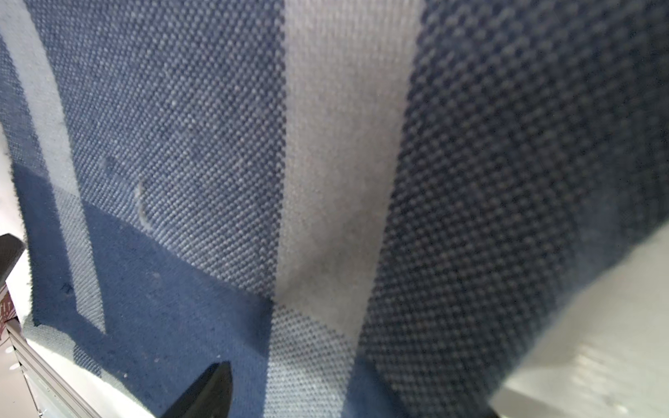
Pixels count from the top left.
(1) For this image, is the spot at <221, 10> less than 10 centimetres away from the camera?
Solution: Yes.
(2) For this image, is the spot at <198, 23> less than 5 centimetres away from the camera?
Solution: No.
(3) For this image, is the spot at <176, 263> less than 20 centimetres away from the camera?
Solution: Yes.
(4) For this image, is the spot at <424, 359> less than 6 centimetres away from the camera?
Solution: No.
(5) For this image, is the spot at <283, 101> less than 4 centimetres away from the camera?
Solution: No.
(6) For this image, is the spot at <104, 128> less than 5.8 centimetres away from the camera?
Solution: No.
